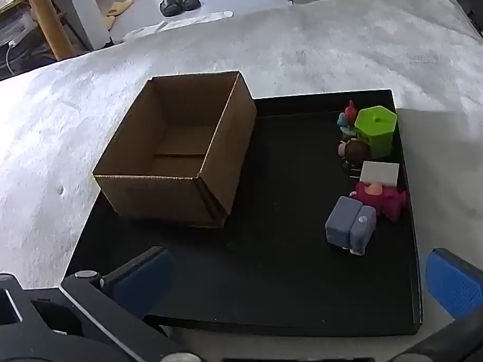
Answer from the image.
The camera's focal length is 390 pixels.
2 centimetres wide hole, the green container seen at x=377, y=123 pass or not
No.
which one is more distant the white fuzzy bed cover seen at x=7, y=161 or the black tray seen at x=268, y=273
That's the white fuzzy bed cover.
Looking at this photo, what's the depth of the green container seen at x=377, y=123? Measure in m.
The camera is 0.485 metres from the green container seen at x=377, y=123.
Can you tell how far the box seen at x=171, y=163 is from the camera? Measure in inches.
That's 21.5 inches.
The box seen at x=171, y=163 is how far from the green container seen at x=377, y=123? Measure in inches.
My estimate is 11.5 inches.
